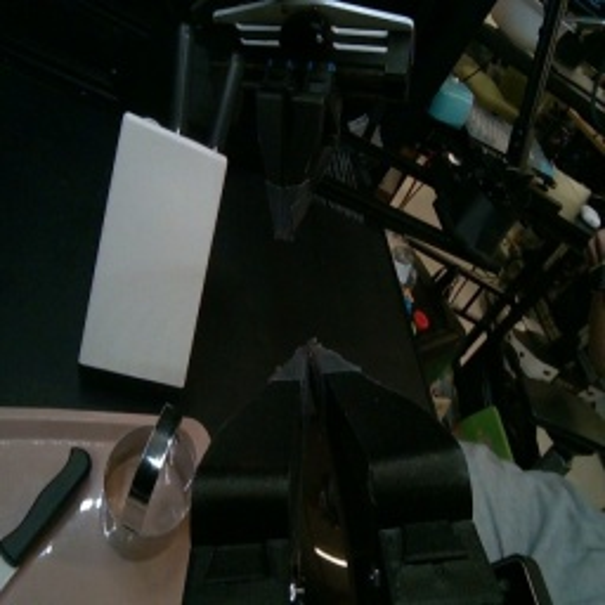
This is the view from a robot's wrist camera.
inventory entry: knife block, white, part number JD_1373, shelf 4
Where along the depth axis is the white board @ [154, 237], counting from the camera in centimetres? about 25.2 centimetres
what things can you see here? there's a white block with dark handles sticking out, a pinkish tray with a black-handled knife and a shiny metal ring-like item on it, and black gripper parts.
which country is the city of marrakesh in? morocco
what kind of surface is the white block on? it's on a plain black tabletop.
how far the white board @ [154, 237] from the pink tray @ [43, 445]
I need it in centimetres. about 12.6 centimetres
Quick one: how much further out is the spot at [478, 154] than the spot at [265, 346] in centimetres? about 26.6 centimetres
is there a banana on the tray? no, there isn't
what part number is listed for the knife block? the part number listed is JD_1373.
